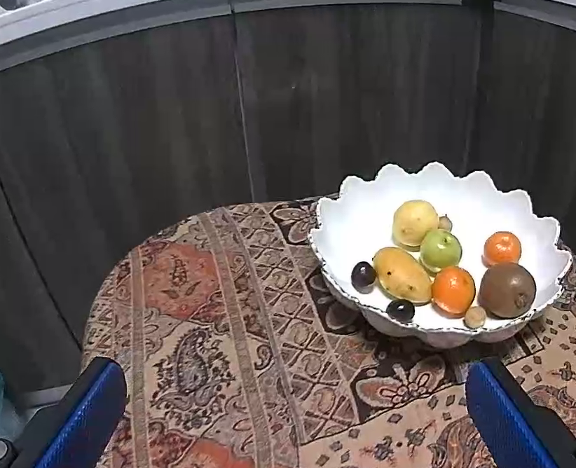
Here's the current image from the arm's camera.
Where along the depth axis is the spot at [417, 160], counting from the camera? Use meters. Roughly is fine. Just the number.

0.78

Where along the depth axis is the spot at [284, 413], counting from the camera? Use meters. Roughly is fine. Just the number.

0.34

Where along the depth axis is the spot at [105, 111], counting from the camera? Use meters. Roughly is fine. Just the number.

0.56

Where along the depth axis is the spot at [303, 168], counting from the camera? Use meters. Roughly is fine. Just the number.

0.72

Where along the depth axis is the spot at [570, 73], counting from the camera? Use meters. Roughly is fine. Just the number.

0.50

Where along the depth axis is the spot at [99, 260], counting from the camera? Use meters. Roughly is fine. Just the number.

0.69

